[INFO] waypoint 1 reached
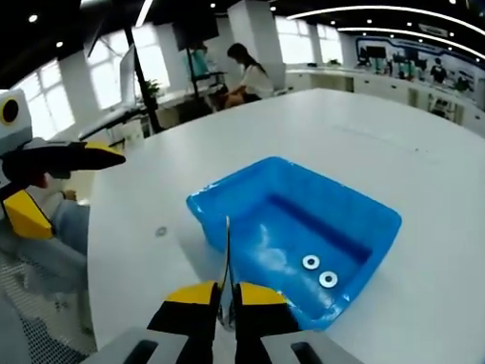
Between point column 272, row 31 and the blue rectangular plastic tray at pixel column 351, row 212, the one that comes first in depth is the blue rectangular plastic tray at pixel column 351, row 212.
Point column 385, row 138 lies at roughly 37.1 cm from the camera.
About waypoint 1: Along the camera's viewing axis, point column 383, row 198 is 22.1 cm out.
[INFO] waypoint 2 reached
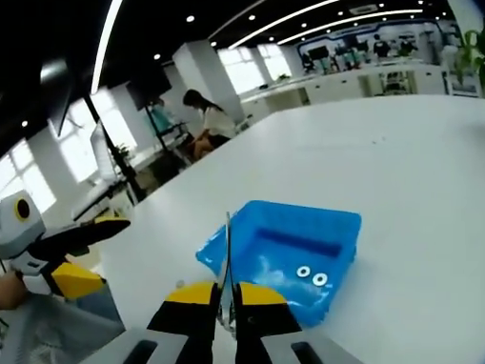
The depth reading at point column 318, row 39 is 437.2 cm.
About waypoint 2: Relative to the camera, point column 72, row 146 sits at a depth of 295.0 cm.
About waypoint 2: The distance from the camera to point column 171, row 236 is 39.9 cm.
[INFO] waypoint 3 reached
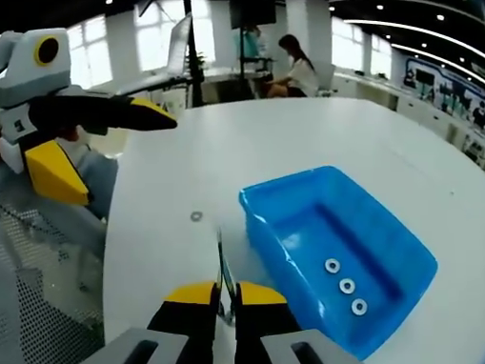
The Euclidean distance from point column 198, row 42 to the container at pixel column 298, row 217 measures 443.6 cm.
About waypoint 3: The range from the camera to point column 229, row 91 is 240.1 cm.
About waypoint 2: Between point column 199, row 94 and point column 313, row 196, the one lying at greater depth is point column 199, row 94.
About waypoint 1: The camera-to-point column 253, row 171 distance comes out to 23.0 cm.
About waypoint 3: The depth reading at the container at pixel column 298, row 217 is 21.9 cm.
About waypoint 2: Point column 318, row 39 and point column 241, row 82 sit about 269.3 cm from each other.
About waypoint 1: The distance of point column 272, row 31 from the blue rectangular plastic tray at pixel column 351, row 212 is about 452.0 cm.
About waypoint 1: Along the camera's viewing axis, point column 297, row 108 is 65.2 cm out.
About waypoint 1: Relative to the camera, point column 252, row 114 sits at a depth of 66.2 cm.
